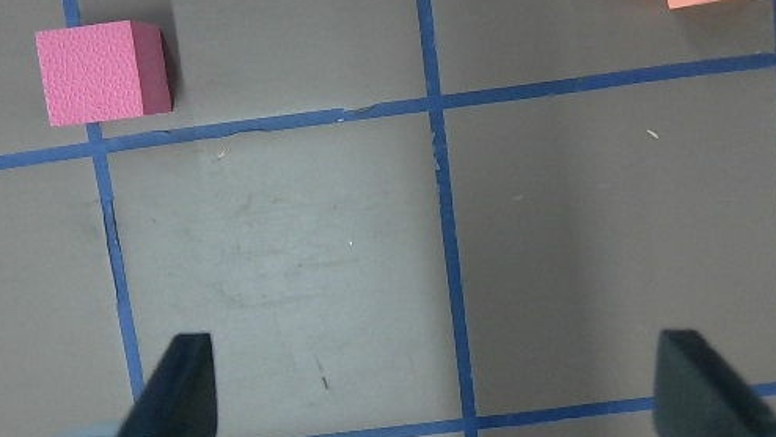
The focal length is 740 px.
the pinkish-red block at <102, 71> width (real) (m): 0.076
